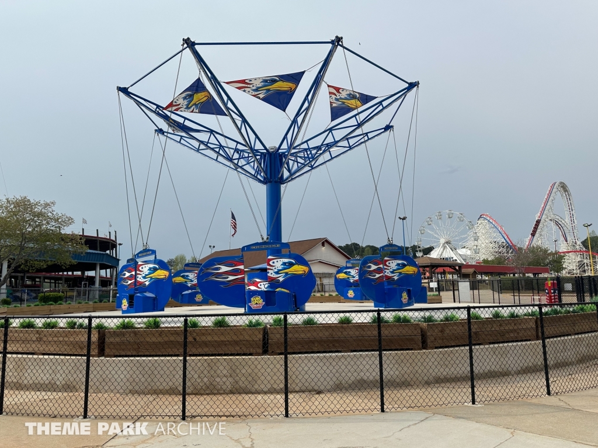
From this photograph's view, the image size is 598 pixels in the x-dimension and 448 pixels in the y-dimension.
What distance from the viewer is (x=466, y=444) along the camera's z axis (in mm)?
4898

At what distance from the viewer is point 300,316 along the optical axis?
12.1 meters

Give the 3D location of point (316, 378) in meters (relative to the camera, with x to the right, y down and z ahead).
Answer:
(0.30, 2.71, 7.71)

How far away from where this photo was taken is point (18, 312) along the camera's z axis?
816 inches

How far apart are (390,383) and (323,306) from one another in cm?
1459

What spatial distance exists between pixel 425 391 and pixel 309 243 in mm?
35927

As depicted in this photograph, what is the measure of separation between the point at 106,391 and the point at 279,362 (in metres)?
3.10

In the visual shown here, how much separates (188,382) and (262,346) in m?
1.40

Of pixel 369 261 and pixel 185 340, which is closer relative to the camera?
pixel 185 340

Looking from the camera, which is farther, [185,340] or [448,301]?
[448,301]

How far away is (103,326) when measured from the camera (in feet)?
27.7

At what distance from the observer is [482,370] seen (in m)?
8.48

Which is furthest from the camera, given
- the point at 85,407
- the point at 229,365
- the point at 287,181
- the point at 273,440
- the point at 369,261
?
the point at 287,181

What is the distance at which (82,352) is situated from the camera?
805cm

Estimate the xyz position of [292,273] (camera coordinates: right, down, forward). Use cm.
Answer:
(-22, 164, 1465)

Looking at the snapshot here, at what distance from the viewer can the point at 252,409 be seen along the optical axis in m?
6.77

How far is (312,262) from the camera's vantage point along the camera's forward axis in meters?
41.8

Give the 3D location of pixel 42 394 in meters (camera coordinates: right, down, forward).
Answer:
(-4.59, 3.05, 7.83)

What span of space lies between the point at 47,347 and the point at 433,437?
23.3ft

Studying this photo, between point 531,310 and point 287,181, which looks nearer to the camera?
point 531,310

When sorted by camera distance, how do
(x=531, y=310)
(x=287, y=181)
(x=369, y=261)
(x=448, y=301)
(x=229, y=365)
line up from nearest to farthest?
(x=229, y=365)
(x=531, y=310)
(x=369, y=261)
(x=287, y=181)
(x=448, y=301)

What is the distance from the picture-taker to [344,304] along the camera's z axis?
25.0 meters

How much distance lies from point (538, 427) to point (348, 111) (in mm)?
15815
